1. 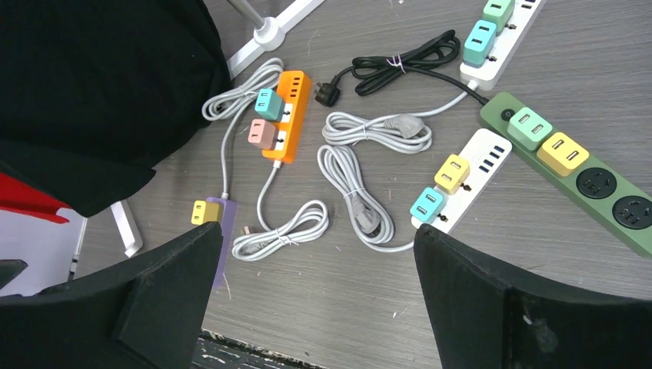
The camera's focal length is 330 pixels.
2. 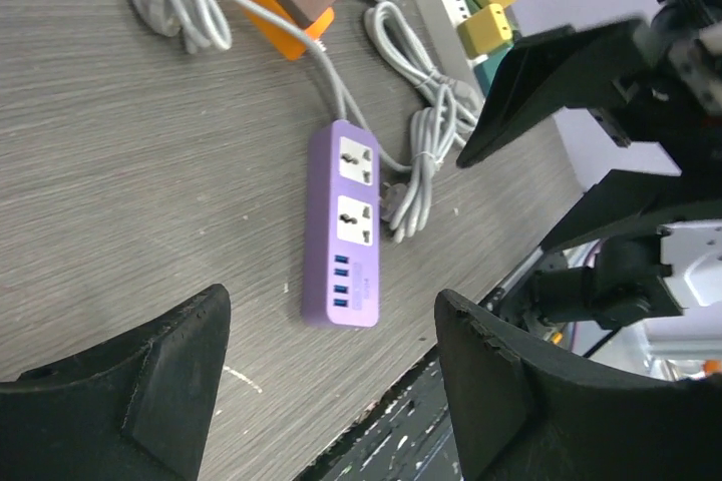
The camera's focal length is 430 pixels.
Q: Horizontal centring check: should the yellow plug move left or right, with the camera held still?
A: left
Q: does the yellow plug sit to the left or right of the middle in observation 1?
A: right
